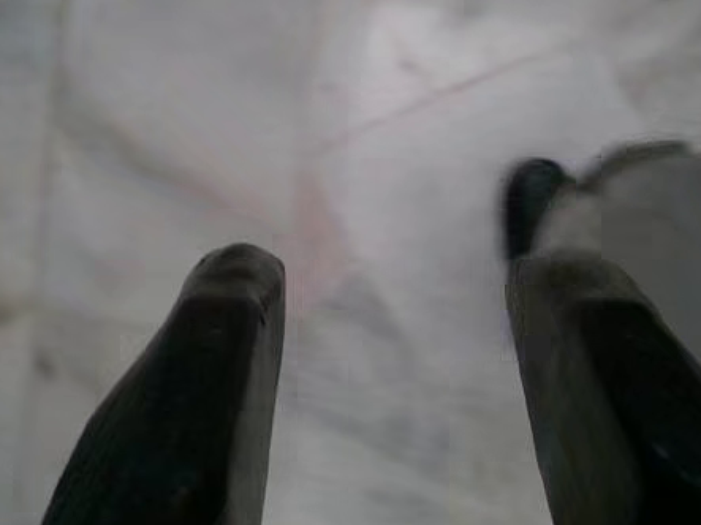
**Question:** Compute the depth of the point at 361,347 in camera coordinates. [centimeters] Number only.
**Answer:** 64.2

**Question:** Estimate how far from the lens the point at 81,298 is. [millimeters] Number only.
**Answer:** 682

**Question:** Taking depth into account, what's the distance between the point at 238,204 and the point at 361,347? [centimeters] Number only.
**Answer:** 18.7

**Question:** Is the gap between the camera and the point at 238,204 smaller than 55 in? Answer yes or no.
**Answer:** yes

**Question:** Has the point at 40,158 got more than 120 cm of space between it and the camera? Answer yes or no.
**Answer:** no

